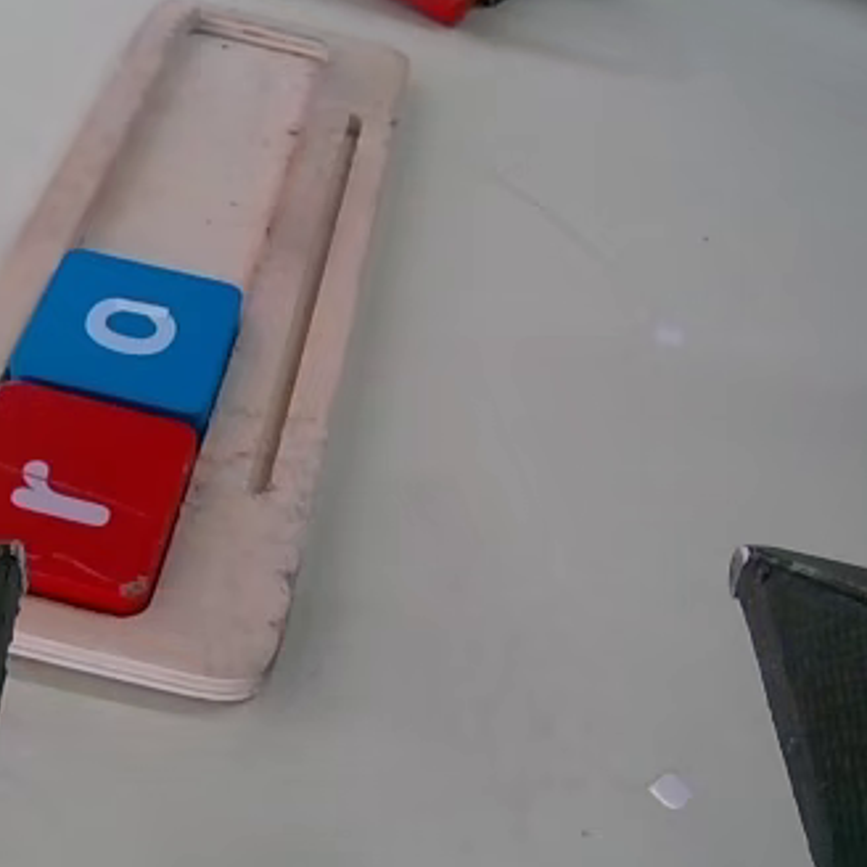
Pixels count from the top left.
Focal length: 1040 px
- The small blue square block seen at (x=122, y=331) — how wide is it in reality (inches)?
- Best guess: 1.2 inches.
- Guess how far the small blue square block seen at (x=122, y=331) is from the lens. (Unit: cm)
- Depth: 16.4 centimeters.
